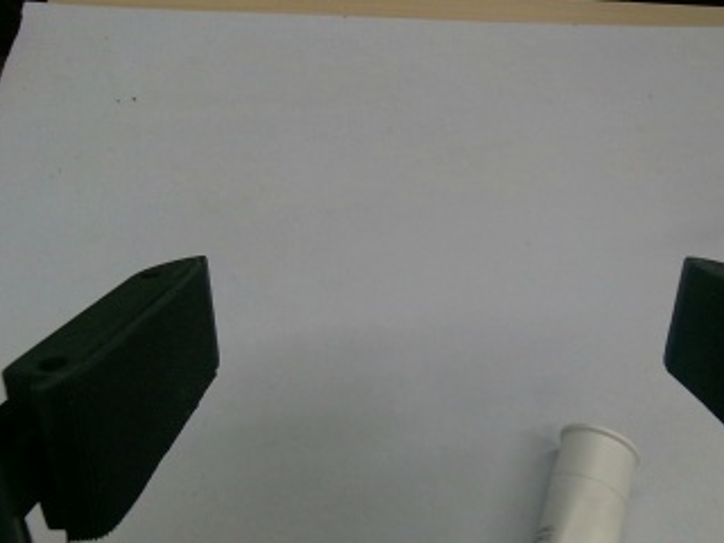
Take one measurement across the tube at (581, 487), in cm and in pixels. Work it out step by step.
Real span ~ 2.4 cm
Endpoints: (550, 481), (627, 498)
Span in pixels = sqrt((627 - 550)**2 + (498 - 481)**2) = 79 px
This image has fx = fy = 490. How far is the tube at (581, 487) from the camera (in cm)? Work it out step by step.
Distance from the camera = focal length * real span / span in pixels = 490 * 2.4 / 79 = 14.9 cm
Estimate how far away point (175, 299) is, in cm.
7.8
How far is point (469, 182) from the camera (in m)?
0.270
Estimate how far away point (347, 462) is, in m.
0.169
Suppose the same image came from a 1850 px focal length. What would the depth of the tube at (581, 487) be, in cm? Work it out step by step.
Distance from the camera = focal length * real span / span in pixels = 1850 * 2.4 / 79 = 56.2 cm
